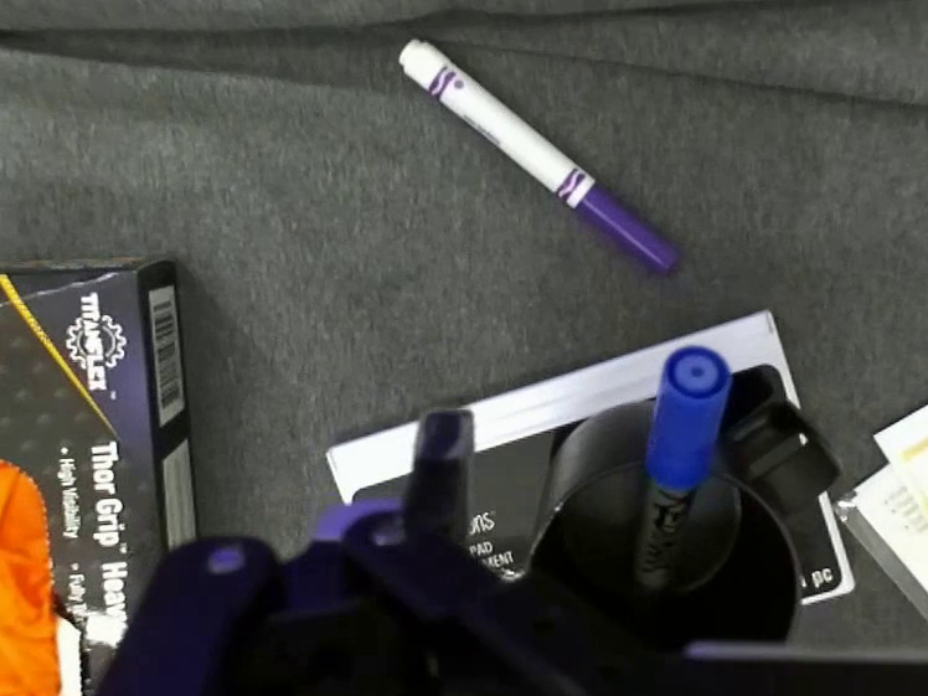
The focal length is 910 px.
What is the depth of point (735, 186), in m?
0.367
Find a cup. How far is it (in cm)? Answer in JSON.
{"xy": [749, 566], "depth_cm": 31.5}
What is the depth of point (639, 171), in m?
0.370
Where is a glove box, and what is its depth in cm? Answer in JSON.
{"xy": [10, 459], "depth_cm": 34.0}
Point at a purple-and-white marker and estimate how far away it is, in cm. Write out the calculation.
Position in the image: (539, 154)
Edges: (404, 47), (671, 268)
Size in the image = √((671 − 404)² + (268 − 47)²) = 347 px
Physical size ≈ 13.8 cm
Distance from the camera = focal length × physical size ÷ size in the image = 910 × 13.8 ÷ 347 = 36.2 cm
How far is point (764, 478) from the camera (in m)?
0.277
